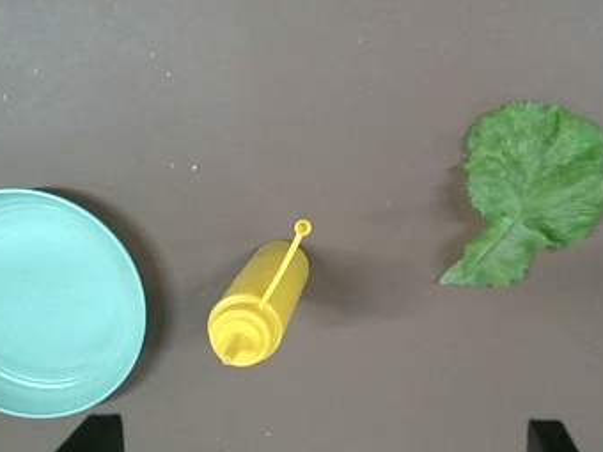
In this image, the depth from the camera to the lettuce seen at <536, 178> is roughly 53 cm.
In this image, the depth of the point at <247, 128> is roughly 56 cm.
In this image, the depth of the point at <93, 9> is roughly 55 cm.
